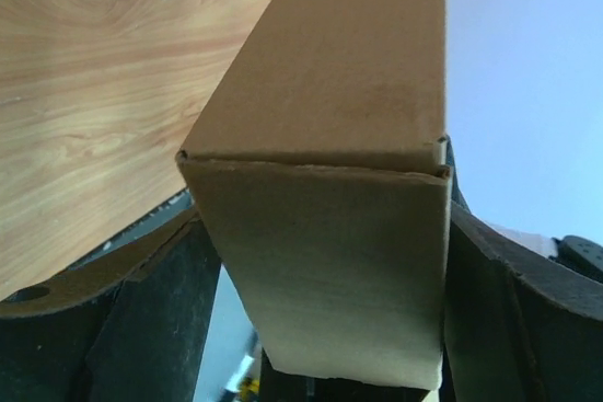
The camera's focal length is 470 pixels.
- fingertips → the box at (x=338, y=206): 6.1 centimeters
